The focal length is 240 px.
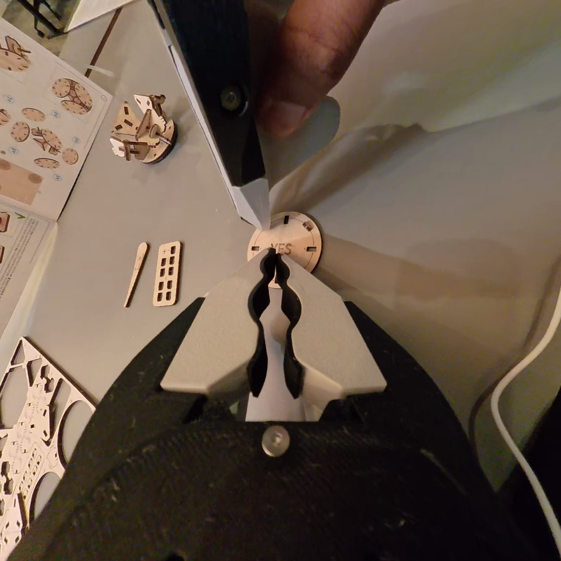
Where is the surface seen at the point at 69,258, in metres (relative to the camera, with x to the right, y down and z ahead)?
(-0.240, -0.025, 0.269)

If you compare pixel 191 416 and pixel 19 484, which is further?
pixel 19 484

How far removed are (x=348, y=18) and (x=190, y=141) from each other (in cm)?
20.1

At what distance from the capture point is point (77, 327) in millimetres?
234

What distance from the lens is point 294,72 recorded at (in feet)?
0.240

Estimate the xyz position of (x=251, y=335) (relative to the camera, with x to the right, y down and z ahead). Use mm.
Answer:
(-10, 19, 80)

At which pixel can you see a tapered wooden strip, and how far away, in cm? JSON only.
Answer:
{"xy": [136, 273], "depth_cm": 21.0}

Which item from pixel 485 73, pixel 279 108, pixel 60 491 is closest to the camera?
pixel 60 491

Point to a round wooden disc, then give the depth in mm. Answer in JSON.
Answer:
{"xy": [299, 240], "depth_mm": 153}

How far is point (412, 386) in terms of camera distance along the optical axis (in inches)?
2.57

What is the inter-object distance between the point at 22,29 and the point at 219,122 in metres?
5.712

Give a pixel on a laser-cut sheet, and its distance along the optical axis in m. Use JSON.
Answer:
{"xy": [30, 425], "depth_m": 0.224}

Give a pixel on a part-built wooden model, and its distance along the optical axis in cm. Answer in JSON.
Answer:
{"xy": [142, 133], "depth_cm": 21.1}

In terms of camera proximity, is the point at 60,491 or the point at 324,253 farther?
the point at 324,253

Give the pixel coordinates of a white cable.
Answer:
(496, 402)

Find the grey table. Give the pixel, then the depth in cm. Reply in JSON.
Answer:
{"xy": [182, 182], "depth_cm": 21.7}

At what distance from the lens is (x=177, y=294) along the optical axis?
0.188 meters

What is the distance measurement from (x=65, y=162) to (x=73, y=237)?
102 mm

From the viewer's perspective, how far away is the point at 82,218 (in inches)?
10.89

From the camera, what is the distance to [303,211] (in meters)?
0.159

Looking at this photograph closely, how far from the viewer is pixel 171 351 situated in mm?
74

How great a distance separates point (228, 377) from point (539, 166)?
0.166 meters

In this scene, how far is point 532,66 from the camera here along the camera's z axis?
0.398 ft
